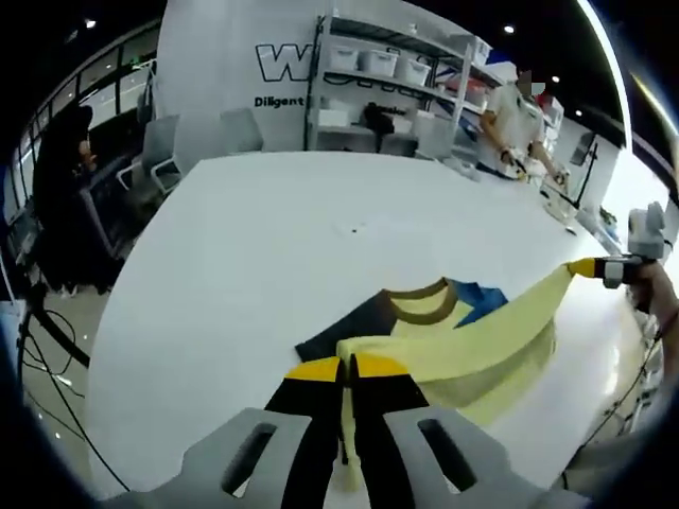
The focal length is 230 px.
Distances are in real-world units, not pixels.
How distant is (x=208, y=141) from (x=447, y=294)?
2458mm

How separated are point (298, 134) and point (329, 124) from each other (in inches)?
25.70

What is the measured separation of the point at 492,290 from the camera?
1.133 ft

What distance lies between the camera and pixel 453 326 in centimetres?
28.3

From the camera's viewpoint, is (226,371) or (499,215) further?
(499,215)

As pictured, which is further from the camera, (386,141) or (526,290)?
(386,141)

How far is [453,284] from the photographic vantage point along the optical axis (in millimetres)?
351

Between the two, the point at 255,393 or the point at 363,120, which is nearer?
the point at 255,393

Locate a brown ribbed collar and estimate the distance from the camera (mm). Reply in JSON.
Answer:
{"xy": [422, 299], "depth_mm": 320}

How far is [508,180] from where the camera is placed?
118.9cm

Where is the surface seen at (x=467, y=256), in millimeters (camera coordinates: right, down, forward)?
(259, 3, 428)

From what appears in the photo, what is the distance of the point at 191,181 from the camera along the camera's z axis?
57.7 cm

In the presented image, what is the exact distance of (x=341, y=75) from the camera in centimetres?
188.0

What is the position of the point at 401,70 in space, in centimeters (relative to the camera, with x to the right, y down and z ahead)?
(53.1, -172.8, 154.2)

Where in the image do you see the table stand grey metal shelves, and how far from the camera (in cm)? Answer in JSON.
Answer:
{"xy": [393, 80], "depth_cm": 153.0}

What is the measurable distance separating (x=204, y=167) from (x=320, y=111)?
1332 millimetres

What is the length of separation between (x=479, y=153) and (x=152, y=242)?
1.77 meters

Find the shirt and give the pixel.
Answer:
(467,345)

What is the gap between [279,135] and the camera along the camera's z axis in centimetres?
215.3

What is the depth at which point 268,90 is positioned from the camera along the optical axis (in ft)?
5.92
